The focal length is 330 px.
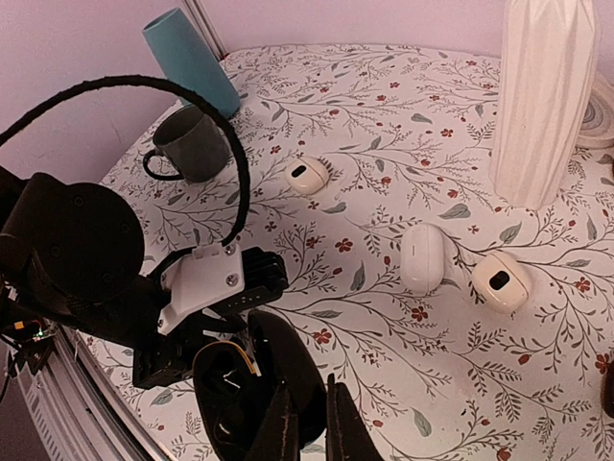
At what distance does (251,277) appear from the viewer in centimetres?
19.9

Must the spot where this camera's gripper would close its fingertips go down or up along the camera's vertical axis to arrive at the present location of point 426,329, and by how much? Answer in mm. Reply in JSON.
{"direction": "down", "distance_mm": 34}

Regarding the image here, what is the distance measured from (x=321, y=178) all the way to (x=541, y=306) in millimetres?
268

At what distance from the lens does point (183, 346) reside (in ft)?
0.67

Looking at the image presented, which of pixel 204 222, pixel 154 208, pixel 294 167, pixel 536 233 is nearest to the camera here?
pixel 536 233

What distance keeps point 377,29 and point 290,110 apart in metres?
0.25

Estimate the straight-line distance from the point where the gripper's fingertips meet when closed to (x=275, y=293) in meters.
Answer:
0.11

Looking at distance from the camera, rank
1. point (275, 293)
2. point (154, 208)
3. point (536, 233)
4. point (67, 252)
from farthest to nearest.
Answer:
point (154, 208) > point (536, 233) > point (275, 293) > point (67, 252)

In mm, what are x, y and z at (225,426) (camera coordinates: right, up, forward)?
(-25, -61, 86)

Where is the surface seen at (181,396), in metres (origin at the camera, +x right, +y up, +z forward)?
(-0.128, -0.169, 0.285)

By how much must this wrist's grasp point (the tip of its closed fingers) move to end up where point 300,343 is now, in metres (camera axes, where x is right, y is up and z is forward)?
(-0.004, 0.014, 0.011)

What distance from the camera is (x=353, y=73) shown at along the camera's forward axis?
0.52 m

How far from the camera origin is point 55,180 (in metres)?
0.12

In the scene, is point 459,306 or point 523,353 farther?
point 459,306

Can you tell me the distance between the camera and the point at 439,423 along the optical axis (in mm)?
209

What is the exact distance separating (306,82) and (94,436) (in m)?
0.63

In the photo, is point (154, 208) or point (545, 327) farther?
point (154, 208)

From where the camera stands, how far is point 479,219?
0.977 feet

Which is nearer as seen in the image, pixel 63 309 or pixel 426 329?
pixel 63 309

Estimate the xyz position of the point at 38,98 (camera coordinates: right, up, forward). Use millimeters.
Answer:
(-560, 270, 482)

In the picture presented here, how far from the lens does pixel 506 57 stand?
0.641 feet

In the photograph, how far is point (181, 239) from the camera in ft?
1.35

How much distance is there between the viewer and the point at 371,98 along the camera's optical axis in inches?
18.14

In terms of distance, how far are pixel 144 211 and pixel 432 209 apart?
41.9 centimetres

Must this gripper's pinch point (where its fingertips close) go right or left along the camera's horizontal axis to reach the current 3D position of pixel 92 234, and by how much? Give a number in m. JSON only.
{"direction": "left", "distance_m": 0.101}

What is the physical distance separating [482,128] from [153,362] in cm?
43.2

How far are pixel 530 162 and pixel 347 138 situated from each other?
241 mm
